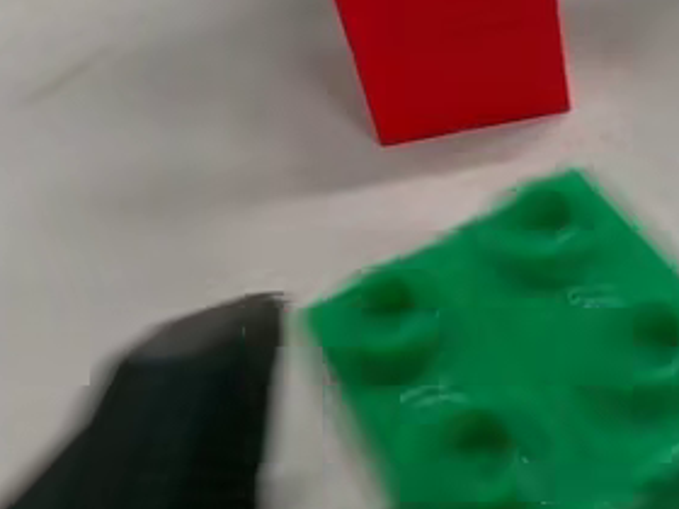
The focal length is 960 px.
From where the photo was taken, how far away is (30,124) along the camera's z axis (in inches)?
6.54

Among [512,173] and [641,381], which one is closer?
[641,381]

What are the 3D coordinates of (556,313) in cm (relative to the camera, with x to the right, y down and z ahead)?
(1.8, 0.5, 7.9)

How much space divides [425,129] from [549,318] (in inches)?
2.59

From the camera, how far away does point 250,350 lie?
0.09 m

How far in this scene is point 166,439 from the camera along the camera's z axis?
0.268 feet

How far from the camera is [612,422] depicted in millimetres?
71

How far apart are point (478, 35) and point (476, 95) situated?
0.01 metres

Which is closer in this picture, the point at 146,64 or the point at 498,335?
the point at 498,335

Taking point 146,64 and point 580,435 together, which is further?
point 146,64

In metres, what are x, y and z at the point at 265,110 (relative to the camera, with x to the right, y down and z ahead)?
(-0.011, -0.023, 0.155)

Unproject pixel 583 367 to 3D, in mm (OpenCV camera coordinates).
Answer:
(20, 9, 75)

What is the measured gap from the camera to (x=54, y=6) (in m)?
0.19

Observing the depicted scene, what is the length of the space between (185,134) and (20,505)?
8.7cm

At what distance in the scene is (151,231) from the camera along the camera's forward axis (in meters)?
0.14

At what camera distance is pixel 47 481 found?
78 millimetres

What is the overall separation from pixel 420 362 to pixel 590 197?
2.3cm

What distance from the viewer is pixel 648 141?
13.2 centimetres

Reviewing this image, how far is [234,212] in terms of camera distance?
0.464ft

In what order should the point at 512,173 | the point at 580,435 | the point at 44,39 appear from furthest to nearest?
the point at 44,39, the point at 512,173, the point at 580,435

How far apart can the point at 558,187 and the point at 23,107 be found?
0.11 meters

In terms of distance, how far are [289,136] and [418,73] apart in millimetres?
25

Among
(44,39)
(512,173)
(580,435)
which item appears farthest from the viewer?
(44,39)
